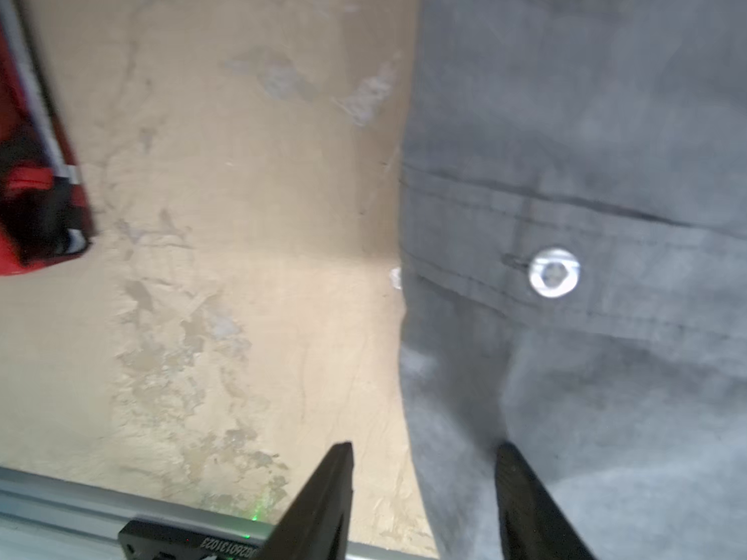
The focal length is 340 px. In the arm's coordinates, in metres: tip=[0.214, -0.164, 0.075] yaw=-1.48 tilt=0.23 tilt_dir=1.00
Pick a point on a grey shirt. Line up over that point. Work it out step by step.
Grey shirt: pixel (688, 343)
Where the gripper would land: (445, 337)
Error right in the image ≈ 0.070 m
Error up in the image ≈ 0.032 m
Image right, in the arm's axes = (cos(yaw), sin(yaw)) = (cos(-1.48), sin(-1.48)) = (0.091, -0.996)
Image up, in the arm's axes = (-sin(yaw), cos(yaw)) = (0.996, 0.091)
Move = error right * image right + error up * image up = 0.070 * (0.091, -0.996) + 0.032 * (0.996, 0.091) = (0.038, -0.067) m
Goal = tip + move = (0.214, -0.164) + (0.038, -0.067) = (0.252, -0.231) m
Length of the move = sqrt(0.038^2 + (-0.067)^2) = 0.077 m
Lined up before moving (within 0.02 m)? 0.077 >= 0.02, so no
